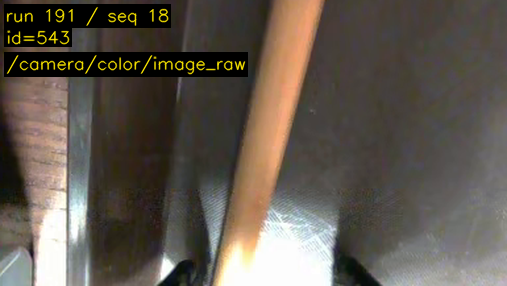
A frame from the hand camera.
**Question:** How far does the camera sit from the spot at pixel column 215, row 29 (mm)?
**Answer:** 71

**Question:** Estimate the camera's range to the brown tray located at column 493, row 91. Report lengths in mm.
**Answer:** 73

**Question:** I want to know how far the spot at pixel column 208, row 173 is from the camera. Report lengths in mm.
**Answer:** 83

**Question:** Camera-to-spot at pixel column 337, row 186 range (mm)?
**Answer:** 82

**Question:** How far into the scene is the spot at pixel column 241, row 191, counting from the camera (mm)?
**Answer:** 79

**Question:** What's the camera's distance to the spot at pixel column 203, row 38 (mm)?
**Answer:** 72

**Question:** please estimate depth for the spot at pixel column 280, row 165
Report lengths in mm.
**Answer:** 81

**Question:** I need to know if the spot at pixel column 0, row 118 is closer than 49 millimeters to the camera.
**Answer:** No.

